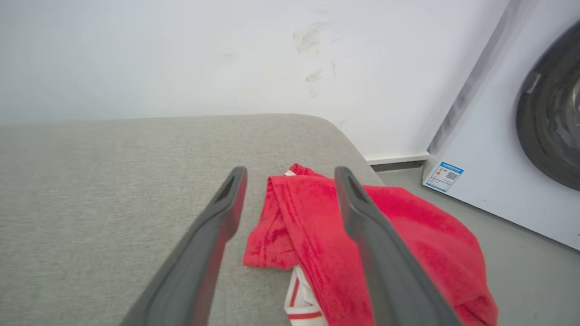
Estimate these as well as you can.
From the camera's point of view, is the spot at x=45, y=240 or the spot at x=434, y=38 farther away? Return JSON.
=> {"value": "spot at x=434, y=38"}
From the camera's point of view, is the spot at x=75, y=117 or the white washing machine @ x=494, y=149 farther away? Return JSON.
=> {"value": "white washing machine @ x=494, y=149"}
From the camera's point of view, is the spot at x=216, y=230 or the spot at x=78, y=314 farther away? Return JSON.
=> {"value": "spot at x=78, y=314"}
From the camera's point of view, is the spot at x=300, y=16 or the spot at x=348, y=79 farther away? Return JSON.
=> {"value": "spot at x=348, y=79"}
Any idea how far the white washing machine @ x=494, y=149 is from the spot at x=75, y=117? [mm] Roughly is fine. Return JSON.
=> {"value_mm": 1106}
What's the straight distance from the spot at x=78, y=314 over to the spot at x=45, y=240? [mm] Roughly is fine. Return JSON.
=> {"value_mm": 82}
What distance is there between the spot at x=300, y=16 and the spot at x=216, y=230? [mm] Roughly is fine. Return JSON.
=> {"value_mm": 531}
